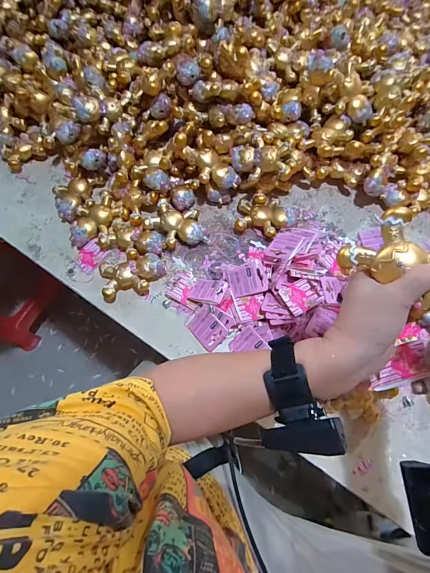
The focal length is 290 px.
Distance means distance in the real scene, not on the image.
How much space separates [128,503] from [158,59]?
27.13 inches

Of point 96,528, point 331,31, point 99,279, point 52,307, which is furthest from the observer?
point 52,307

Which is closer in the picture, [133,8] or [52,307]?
[133,8]

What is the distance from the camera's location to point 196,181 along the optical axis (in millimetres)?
560

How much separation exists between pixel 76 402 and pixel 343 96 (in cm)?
62.9

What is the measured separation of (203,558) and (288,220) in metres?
0.463

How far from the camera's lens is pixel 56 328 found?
3.982ft

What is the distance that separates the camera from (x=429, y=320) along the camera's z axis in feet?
0.800

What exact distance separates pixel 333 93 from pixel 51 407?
2.111 feet

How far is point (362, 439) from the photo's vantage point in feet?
1.366

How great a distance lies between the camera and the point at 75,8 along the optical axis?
0.675 meters

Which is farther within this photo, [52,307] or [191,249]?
[52,307]

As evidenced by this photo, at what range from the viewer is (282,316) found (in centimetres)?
44.3

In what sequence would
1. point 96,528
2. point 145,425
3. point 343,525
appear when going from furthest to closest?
point 343,525 → point 145,425 → point 96,528

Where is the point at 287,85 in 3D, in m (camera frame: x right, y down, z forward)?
(0.150, -0.418, 0.610)

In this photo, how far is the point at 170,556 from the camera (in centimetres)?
16.7

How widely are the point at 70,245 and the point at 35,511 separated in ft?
1.619

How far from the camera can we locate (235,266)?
1.615 ft

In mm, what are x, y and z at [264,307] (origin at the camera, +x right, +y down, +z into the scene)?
(77, 32, 455)

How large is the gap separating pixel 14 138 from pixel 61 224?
0.245 metres

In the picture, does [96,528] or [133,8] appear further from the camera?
[133,8]

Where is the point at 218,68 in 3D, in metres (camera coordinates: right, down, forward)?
(0.007, -0.407, 0.547)

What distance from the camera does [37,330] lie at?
1211 millimetres
